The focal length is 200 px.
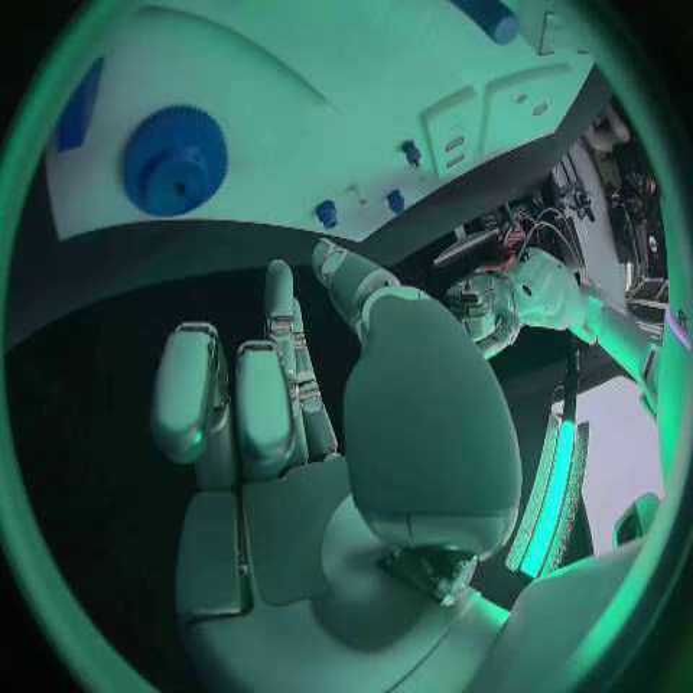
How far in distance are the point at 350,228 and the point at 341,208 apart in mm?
65

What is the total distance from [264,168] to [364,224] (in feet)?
0.650

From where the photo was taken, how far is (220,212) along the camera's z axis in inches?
5.04

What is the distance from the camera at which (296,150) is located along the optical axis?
0.364ft

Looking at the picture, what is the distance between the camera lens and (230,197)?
0.393 feet

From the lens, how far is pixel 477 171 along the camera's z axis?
0.213 m

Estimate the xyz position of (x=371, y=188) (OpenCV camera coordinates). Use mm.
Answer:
(36, -147, 196)

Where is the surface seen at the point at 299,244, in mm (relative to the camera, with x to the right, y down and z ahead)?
(-61, -121, 269)

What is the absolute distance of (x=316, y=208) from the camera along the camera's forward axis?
191mm

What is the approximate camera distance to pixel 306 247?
0.945ft

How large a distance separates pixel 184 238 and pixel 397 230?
1.232 ft

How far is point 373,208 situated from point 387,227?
11.0 cm

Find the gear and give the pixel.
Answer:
[173,160]

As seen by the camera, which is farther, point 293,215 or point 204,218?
point 293,215

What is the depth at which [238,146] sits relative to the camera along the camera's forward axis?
0.086 m

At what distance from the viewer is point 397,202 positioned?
0.220 meters

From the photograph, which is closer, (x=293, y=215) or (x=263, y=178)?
(x=263, y=178)

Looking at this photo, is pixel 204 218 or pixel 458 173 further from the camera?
pixel 458 173
